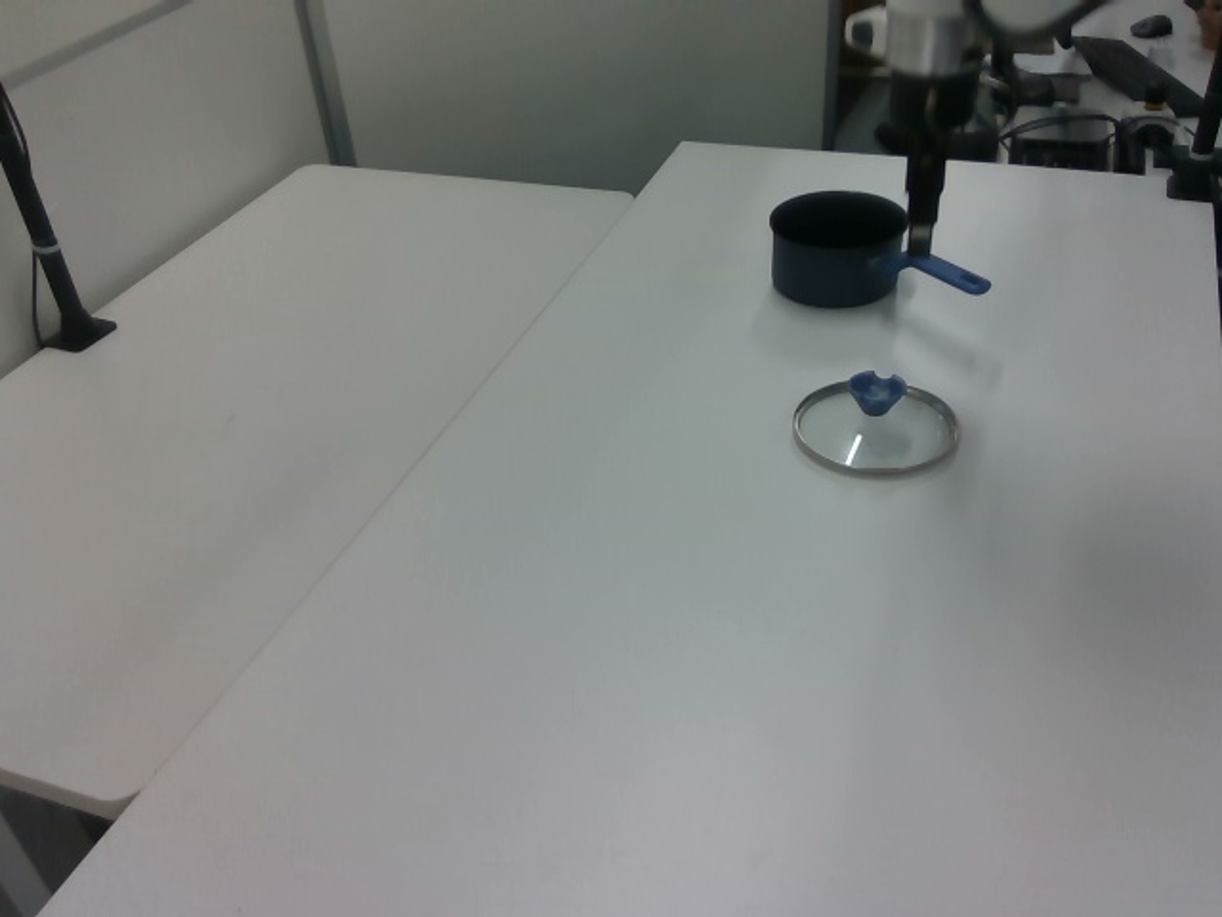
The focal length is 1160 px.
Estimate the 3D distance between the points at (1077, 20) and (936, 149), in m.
0.200
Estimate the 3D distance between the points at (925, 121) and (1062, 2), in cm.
19.6
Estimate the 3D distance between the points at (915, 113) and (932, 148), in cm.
3.5
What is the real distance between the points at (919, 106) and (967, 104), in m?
0.043
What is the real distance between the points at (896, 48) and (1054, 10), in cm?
17.7
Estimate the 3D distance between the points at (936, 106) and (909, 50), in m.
0.056
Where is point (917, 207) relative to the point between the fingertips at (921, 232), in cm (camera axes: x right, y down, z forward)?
0.4, -3.1, 3.1
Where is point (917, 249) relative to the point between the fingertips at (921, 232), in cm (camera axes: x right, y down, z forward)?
-1.6, 2.5, -4.7
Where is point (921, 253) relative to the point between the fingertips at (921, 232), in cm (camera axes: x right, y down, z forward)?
-1.2, 2.9, -4.7
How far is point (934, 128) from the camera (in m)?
1.029
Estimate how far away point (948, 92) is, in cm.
100.9
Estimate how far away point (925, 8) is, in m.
0.965
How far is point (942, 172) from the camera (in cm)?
105.9
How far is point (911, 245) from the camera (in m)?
1.090
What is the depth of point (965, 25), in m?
0.969
